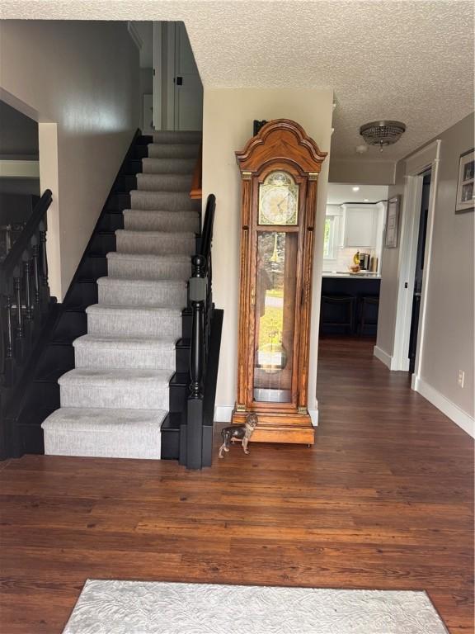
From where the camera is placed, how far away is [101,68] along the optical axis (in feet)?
13.3

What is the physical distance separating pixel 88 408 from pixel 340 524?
173 centimetres

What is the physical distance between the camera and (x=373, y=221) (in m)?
9.08

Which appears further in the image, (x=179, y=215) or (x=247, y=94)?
(x=179, y=215)

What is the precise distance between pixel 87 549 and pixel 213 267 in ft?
6.60

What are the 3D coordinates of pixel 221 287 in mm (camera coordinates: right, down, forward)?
(-120, -219, 3367)

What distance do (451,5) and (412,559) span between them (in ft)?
7.92

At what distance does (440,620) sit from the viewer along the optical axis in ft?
5.26

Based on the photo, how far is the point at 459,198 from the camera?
3684 millimetres

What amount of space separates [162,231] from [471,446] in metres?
3.05

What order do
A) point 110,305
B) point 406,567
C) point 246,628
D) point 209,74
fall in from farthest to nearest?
point 110,305, point 209,74, point 406,567, point 246,628

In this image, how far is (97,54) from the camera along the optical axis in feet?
12.8

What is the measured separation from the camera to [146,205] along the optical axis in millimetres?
4391

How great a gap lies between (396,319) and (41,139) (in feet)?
13.2

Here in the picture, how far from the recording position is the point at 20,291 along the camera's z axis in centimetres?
296

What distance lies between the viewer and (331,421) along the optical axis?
354cm

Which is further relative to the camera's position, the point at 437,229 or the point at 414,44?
the point at 437,229

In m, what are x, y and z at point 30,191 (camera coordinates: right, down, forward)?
(-2.84, -1.71, 6.16)

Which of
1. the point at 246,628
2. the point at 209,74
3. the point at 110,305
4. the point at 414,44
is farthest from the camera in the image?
the point at 110,305

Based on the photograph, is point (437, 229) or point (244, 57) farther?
point (437, 229)

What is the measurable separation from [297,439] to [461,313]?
5.62 feet

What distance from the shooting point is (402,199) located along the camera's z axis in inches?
204

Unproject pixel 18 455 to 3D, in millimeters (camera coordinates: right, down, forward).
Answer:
(-1329, 838, 2729)
